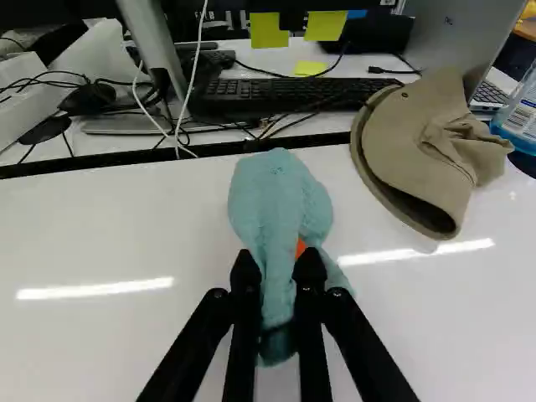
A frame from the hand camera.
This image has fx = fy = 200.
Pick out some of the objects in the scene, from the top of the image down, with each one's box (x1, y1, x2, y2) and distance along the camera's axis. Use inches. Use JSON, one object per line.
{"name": "yellow sticky note", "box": [304, 11, 348, 41], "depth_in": 14.9}
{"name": "yellow sticky note", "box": [250, 13, 289, 49], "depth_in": 14.2}
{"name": "yellow sticky note", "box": [294, 60, 327, 76], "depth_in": 20.3}
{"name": "beige hat", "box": [350, 70, 513, 240], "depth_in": 11.4}
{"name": "black keyboard", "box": [188, 78, 402, 116], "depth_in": 13.8}
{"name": "black keyboard", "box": [473, 80, 508, 105], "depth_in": 15.9}
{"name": "black computer mouse", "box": [59, 83, 116, 116], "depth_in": 14.1}

